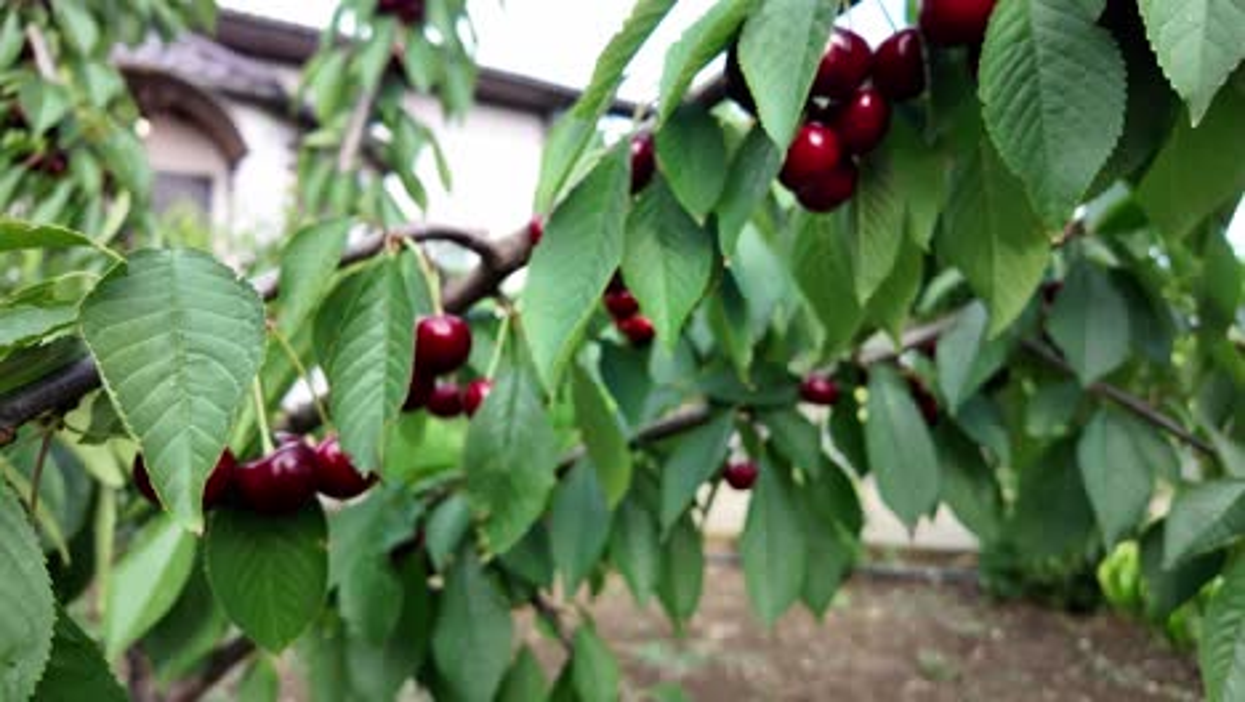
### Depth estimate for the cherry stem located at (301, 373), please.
~20.6 inches

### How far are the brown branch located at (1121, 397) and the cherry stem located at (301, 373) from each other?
~17.4 inches

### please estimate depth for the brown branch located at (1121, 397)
~30.4 inches

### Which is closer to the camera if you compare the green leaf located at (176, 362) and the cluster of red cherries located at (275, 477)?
the green leaf

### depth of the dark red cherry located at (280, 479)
~18.2 inches

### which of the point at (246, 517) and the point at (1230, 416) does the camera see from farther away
the point at (1230, 416)

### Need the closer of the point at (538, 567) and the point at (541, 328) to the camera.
the point at (541, 328)

